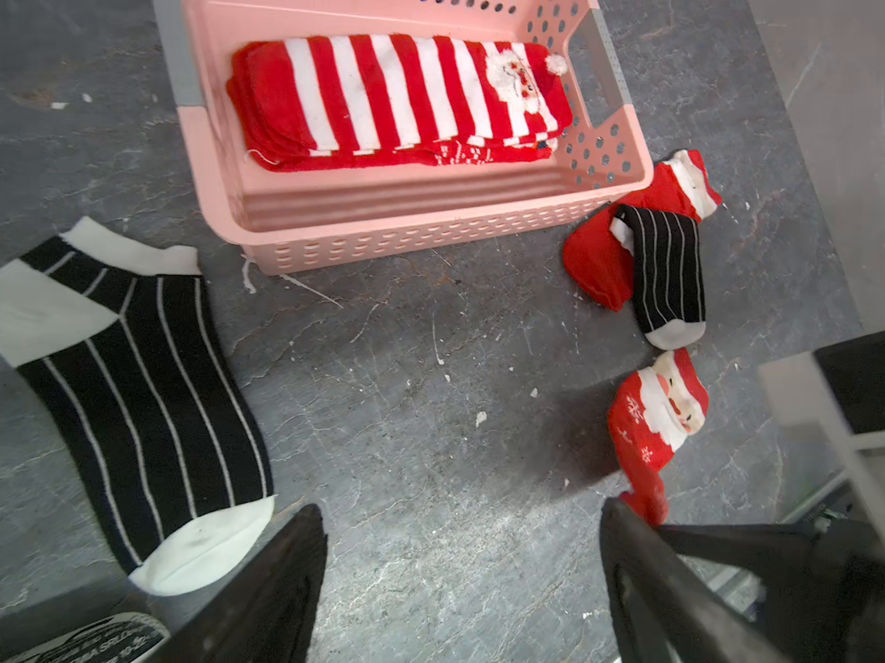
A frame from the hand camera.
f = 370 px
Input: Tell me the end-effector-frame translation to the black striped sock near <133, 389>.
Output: Go 181 millimetres to the left, 38 millimetres down and 103 millimetres forward.
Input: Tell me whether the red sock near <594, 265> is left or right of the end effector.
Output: I'd say right.
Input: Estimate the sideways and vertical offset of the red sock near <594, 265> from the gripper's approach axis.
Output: The alignment correction needed for the red sock near <594, 265> in gripper coordinates is 122 millimetres to the right and 27 millimetres down.
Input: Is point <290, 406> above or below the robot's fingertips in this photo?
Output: In the photo, point <290, 406> is above the robot's fingertips.
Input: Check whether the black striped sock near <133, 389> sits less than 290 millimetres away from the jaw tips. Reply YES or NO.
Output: YES.
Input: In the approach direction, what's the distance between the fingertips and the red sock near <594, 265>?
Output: About 265 millimetres.
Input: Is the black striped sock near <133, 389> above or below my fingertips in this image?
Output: The black striped sock near <133, 389> appears above the fingertips in the image.
